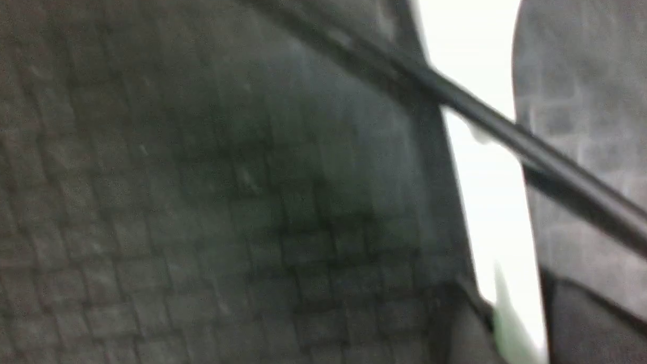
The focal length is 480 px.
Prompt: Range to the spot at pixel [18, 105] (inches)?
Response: 4.5

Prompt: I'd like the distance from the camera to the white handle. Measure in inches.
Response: 4.5

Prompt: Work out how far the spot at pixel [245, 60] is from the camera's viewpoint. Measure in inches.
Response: 4.4

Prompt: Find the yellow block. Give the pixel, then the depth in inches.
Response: yellow block not visible

